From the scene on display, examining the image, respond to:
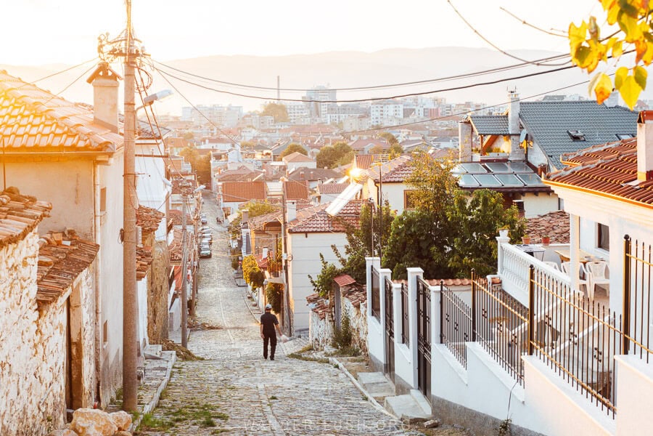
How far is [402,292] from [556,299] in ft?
23.4

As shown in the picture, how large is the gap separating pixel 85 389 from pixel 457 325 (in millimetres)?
5609

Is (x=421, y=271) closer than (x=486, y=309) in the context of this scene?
No

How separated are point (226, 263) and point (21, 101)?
57.9 m

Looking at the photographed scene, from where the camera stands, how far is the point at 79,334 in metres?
11.3

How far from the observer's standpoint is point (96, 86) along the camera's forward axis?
14.6 metres

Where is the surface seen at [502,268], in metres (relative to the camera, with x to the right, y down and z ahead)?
(3.73, 1.07, 16.41)

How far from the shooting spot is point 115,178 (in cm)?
1473

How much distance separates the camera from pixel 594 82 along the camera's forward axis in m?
3.20

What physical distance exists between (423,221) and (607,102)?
25.5 metres

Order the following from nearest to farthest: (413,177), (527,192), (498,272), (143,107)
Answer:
(143,107), (498,272), (413,177), (527,192)

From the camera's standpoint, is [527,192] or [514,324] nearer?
[514,324]

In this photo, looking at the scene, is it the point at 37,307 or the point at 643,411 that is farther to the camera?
the point at 37,307

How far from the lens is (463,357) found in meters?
11.2

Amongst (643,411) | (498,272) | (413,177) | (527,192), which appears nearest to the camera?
(643,411)

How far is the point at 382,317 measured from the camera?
54.1 feet

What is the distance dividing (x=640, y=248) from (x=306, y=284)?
25767 millimetres

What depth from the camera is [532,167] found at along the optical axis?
37.4m

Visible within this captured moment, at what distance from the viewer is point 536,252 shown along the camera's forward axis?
1638 cm

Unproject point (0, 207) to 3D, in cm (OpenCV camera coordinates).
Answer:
(-351, -11, 834)

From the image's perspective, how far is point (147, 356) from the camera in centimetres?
2034

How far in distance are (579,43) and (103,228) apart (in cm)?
1125

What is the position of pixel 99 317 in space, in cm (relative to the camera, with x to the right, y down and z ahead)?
(-378, 166, 1291)
